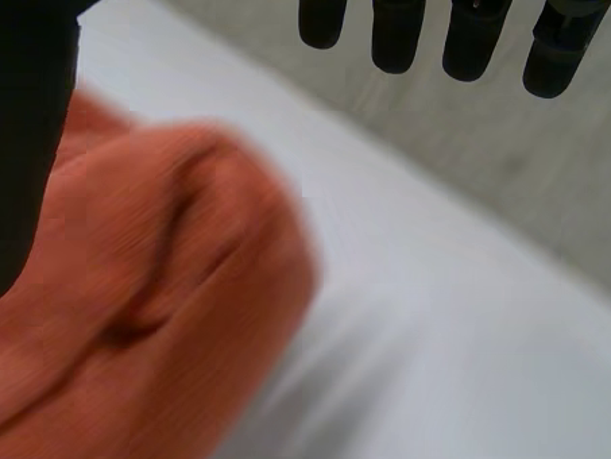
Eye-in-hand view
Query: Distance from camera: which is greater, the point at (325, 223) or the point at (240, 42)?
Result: The point at (240, 42)
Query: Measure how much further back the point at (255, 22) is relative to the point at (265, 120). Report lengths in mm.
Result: Roughly 135mm
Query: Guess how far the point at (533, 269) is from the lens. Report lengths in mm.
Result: Roughly 596mm
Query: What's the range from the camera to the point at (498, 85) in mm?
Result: Roughly 630mm
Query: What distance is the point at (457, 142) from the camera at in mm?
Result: Roughly 672mm
